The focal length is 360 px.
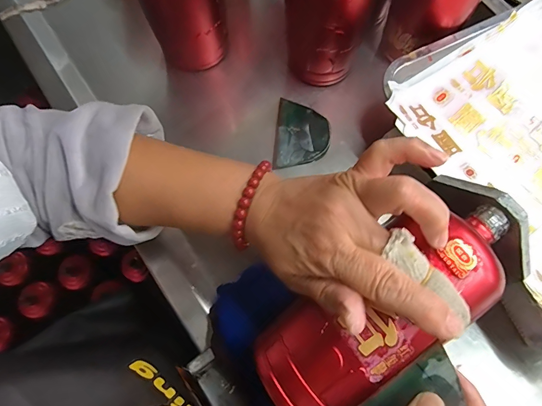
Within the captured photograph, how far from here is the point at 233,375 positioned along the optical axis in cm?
30.8

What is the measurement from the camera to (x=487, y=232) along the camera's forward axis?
0.237 metres

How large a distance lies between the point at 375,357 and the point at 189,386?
0.608 feet

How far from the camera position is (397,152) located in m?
0.204

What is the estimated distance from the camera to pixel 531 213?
1.015 ft

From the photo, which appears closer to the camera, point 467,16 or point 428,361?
point 428,361

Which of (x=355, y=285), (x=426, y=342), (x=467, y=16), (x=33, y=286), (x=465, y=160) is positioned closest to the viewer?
(x=355, y=285)

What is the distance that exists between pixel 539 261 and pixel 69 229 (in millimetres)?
372

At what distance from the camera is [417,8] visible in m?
0.362

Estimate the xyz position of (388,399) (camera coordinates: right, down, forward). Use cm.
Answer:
(7.3, 12.2, 21.8)

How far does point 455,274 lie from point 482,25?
0.995 feet

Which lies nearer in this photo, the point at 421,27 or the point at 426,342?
the point at 426,342

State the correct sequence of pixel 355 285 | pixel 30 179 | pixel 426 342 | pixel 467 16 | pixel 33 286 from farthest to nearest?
pixel 33 286 > pixel 467 16 > pixel 30 179 > pixel 426 342 > pixel 355 285

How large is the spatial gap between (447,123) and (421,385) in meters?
0.242

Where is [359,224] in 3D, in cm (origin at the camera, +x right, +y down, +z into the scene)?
(5.0, 1.2, 19.8)

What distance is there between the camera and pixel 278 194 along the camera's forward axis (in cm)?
24.2

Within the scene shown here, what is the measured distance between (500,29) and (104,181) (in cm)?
40.8

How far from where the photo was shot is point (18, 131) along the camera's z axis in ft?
0.834

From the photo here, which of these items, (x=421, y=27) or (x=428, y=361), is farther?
(x=421, y=27)

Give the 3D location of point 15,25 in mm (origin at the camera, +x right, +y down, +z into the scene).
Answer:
(-311, -217, 467)

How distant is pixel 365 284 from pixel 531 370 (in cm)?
26.8

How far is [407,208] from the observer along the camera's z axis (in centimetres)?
18.5

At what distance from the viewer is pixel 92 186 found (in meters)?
0.248
